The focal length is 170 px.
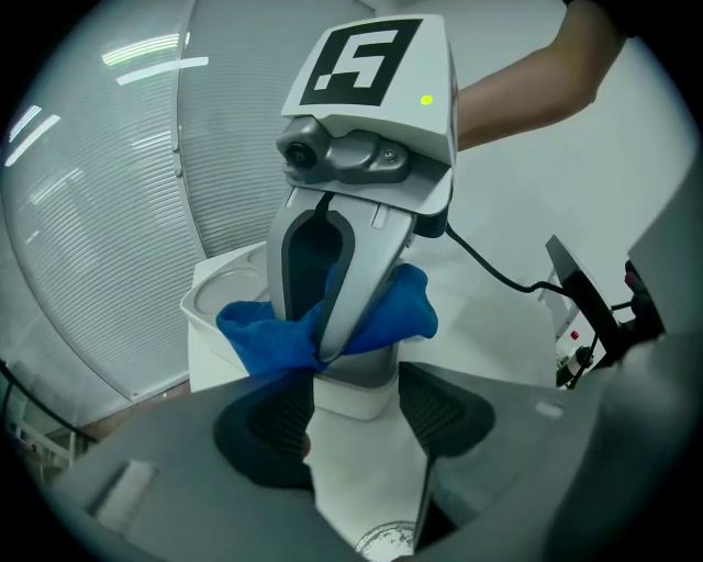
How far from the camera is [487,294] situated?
13.43 inches

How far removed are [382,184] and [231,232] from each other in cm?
86.0

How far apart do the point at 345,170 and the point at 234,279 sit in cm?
20.7

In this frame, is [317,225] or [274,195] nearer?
[317,225]

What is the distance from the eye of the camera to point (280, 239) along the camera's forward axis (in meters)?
0.118

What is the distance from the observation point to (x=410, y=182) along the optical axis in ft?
0.272

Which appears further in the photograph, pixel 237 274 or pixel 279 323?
pixel 237 274

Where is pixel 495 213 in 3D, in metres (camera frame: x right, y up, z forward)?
(0.496, 0.232, 0.447)

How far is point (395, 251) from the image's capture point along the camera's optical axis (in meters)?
0.092

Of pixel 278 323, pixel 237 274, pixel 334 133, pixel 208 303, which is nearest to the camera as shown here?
pixel 334 133

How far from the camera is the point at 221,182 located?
1.790ft

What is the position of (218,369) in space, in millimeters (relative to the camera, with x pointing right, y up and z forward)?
(-193, -128, 181)

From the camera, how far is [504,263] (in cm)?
47.5

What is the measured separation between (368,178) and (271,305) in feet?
0.380

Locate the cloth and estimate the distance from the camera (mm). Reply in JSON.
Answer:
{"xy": [270, 336], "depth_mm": 100}

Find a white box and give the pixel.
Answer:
(355, 396)

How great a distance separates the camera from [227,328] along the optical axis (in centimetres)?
10.3

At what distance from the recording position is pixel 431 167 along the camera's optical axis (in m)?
0.078

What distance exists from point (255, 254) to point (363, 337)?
242 mm
